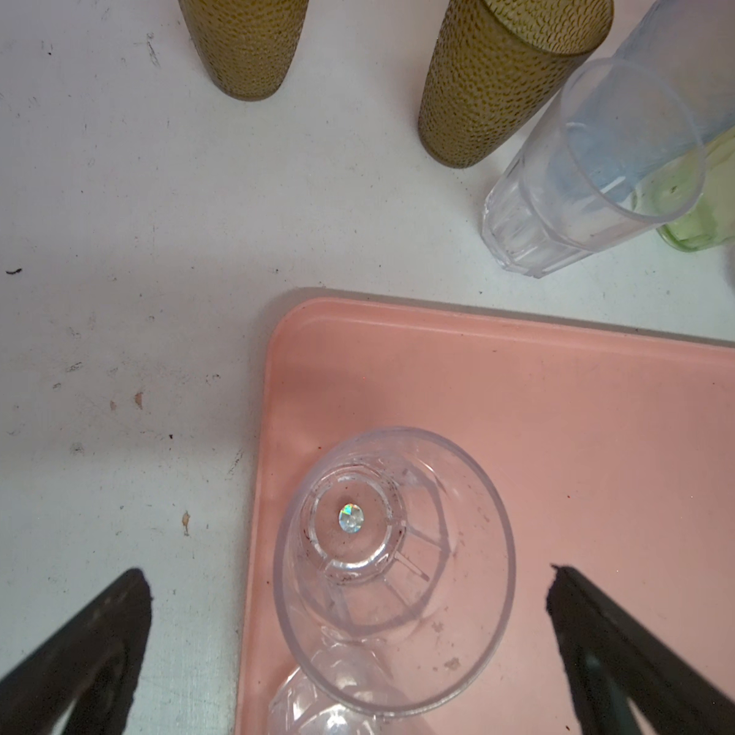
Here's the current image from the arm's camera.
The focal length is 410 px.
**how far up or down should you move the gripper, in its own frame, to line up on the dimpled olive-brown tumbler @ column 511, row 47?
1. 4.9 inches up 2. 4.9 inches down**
1. 4.9 inches up

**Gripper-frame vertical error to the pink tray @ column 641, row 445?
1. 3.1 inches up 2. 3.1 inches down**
2. 3.1 inches down

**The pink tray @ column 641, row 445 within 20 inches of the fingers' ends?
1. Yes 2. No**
1. Yes

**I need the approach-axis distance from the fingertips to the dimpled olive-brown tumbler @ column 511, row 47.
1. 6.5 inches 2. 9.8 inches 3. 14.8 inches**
1. 6.5 inches

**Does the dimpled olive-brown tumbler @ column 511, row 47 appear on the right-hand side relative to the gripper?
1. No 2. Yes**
2. Yes

